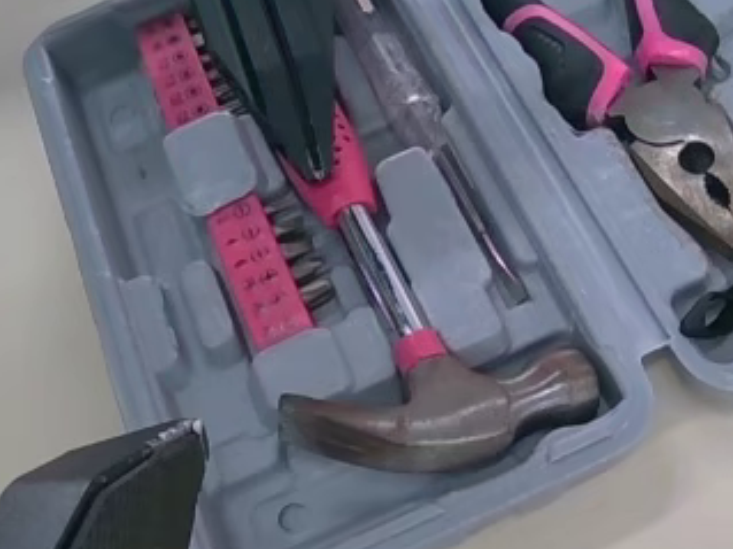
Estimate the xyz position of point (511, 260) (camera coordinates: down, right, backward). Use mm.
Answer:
(-4, 38, -236)

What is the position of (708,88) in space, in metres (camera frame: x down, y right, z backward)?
(-0.052, 0.096, -0.252)

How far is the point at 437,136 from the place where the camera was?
25.9 cm

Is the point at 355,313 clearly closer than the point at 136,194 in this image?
Yes

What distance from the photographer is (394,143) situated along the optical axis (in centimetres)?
26.6

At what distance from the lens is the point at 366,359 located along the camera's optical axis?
0.228 m

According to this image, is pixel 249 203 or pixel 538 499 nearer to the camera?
pixel 538 499

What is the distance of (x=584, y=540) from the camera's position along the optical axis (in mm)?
205

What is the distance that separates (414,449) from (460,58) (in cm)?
12.0

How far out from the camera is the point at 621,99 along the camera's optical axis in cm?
24.9

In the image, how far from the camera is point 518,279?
9.20 inches

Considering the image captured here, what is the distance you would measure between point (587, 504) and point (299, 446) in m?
0.071

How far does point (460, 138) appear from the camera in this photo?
0.258 meters

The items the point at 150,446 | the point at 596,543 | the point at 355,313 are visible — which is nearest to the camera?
the point at 150,446

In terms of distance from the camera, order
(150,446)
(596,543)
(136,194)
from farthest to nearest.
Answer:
(136,194) > (596,543) > (150,446)

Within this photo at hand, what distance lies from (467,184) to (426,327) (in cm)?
4.5

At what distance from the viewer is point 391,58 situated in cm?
27.5

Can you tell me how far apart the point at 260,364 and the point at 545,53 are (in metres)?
0.118

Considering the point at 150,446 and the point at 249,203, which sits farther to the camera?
the point at 249,203

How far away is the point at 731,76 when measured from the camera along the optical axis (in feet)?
0.830

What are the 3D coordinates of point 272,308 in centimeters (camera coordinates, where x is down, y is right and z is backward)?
(0.9, -2.4, -24.0)
